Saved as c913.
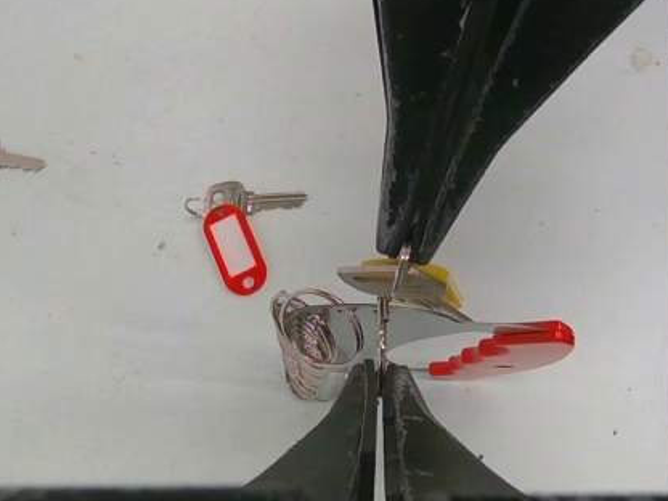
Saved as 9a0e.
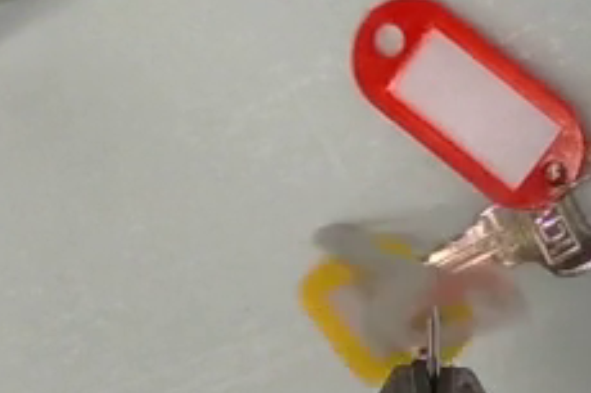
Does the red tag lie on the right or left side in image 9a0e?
right
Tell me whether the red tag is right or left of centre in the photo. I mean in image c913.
left
